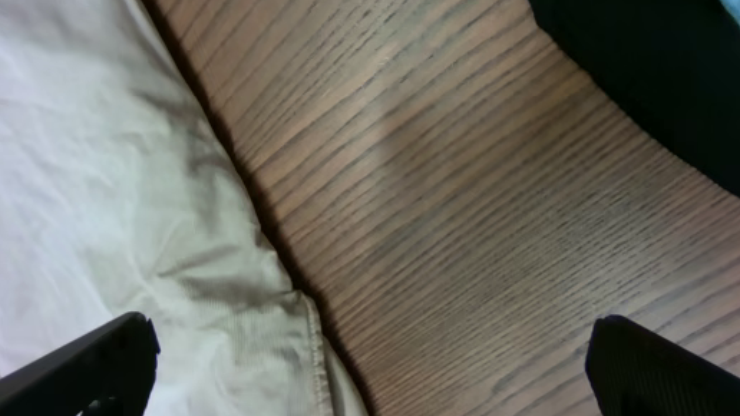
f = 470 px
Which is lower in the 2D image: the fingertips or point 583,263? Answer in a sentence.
In the 2D image, the fingertips appear lower than point 583,263.
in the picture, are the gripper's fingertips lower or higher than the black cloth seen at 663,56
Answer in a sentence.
The gripper's fingertips are lower in the picture.
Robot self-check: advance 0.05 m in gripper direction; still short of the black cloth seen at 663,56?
Yes
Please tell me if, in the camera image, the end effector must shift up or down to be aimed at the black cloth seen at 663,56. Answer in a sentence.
The gripper should go up.
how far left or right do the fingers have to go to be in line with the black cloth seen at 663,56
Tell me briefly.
0.113 m right, roughly.
